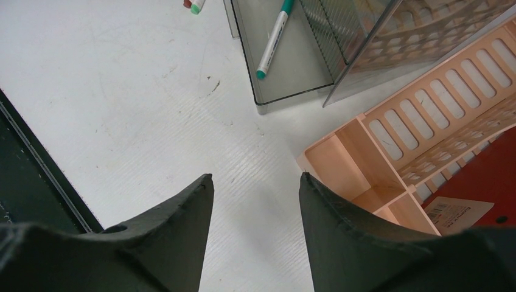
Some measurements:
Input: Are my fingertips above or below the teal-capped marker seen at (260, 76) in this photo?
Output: In the photo, the fingertips are below the teal-capped marker seen at (260, 76).
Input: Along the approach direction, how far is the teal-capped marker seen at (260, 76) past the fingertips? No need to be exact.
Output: I'd say 20 cm.
